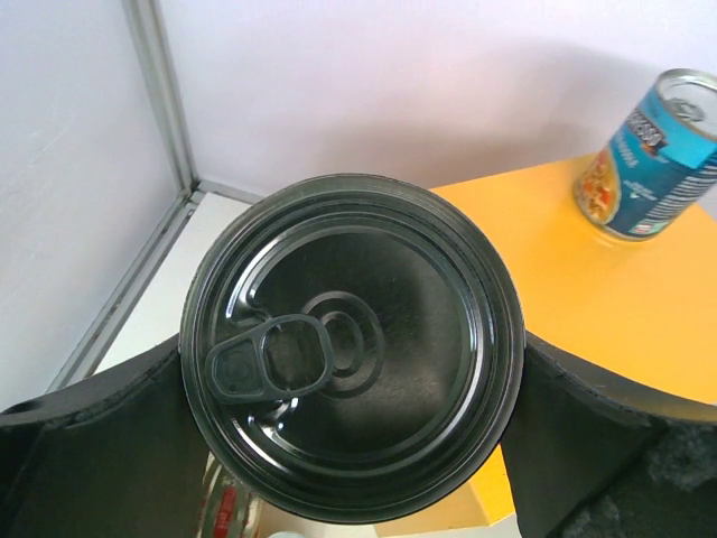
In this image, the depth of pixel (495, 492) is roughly 25.4 cm.
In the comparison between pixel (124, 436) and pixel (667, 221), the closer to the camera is pixel (124, 436).
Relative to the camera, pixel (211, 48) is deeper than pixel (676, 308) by 23.4 cm.
